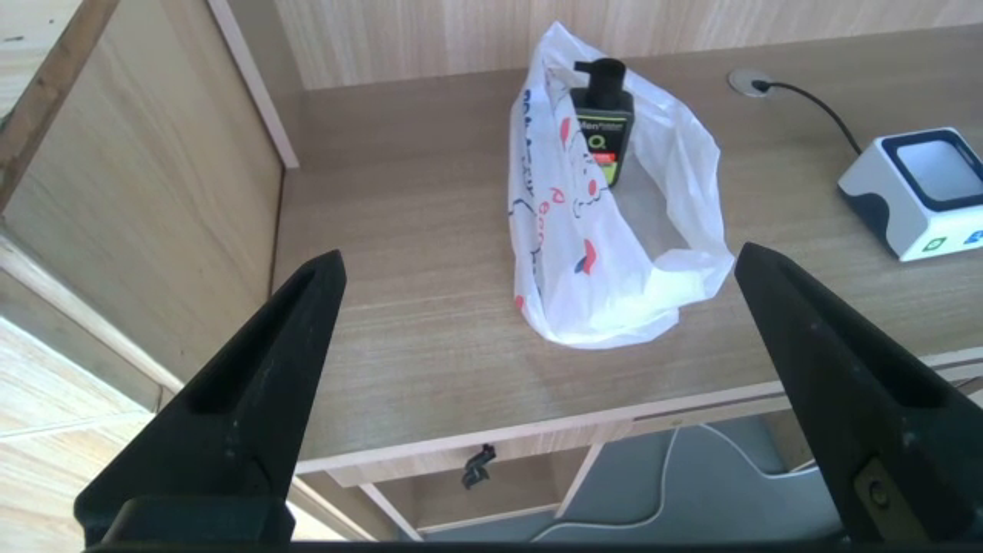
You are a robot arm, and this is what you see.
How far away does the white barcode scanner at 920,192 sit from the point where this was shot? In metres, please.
0.45
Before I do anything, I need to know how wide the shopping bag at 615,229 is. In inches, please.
8
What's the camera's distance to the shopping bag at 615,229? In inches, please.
13
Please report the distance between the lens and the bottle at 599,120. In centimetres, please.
46
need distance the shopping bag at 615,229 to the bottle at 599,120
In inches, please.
7
